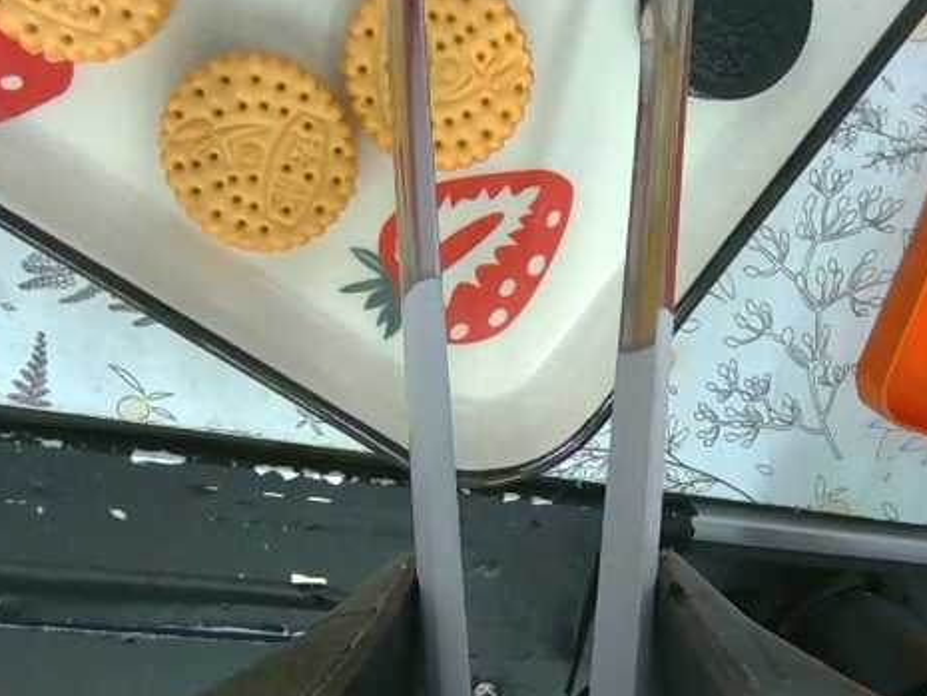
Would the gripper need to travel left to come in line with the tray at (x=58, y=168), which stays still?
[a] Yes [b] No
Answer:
a
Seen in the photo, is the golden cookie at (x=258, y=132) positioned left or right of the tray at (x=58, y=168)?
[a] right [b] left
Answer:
a
